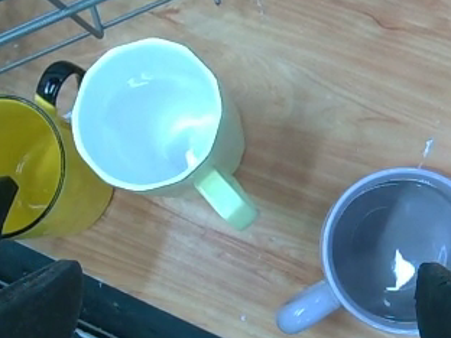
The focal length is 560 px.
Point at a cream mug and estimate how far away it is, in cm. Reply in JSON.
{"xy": [156, 127], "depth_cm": 34.8}
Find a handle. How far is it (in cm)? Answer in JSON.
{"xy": [318, 301], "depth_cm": 31.4}
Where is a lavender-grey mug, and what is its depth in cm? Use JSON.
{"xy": [398, 220], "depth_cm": 37.8}
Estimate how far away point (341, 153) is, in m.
0.395
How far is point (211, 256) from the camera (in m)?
0.405
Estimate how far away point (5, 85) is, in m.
0.437
